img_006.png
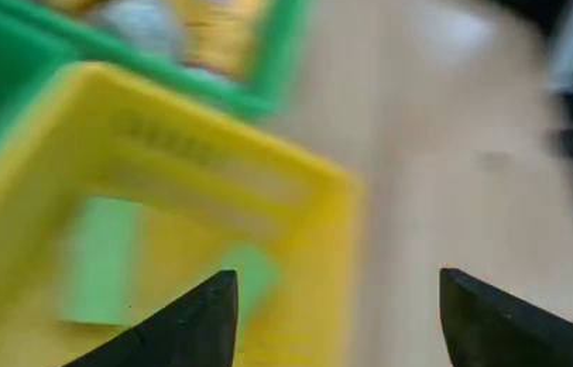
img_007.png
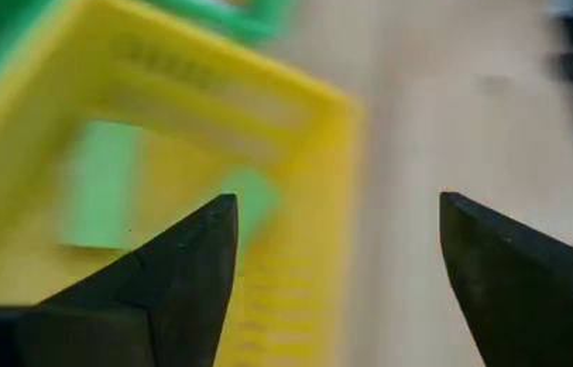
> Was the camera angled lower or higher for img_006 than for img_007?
Higher.
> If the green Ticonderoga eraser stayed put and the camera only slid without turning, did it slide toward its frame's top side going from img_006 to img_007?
No.
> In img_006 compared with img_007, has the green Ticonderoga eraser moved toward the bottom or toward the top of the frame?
Toward the bottom.
